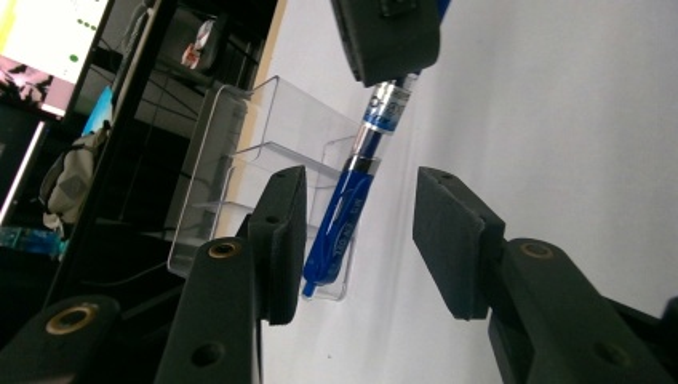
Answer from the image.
> Report the depth value at the spot at (570,140). Tell me briefly.
6 inches from the camera.
> I want to know how far the spot at (303,24) is from the spot at (533,279). Tell me briefly.
About 17 inches, straight-line.
> Work out how far the spot at (587,146) is from the camera's viewpoint. Answer in a sentence.
The spot at (587,146) sits about 6 inches away.
> Report the depth value at the spot at (242,215). Answer in a sentence.
That's 7 inches.
> Give me the depth of the spot at (303,24). Tell me briefly.
Roughly 17 inches from the viewpoint.
